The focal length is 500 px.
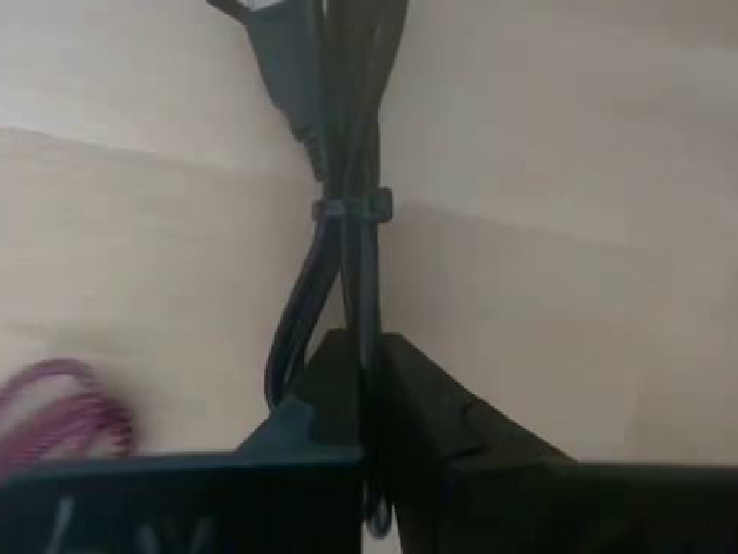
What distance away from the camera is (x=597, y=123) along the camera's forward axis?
0.115m

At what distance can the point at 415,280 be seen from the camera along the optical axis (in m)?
0.117

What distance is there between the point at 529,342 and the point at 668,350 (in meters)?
0.032

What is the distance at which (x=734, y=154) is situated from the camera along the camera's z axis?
4.56 inches

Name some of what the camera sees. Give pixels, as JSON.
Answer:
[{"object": "black cable", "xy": [352, 171]}, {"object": "tie", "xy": [352, 208]}]

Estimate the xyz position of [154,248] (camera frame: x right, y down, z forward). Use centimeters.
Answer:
(-5.2, -0.7, 11.5)

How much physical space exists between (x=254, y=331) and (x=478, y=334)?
0.053 meters

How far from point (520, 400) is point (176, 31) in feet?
0.389

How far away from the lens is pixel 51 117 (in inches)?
4.43

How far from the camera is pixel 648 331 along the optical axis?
11.9 cm

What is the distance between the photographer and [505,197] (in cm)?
11.6

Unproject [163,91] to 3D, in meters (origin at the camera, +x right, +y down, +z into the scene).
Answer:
(-0.048, -0.044, 0.113)

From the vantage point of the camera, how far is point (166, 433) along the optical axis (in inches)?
4.67

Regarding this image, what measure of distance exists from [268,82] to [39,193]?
6.3 centimetres

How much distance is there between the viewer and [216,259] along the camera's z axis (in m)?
0.116
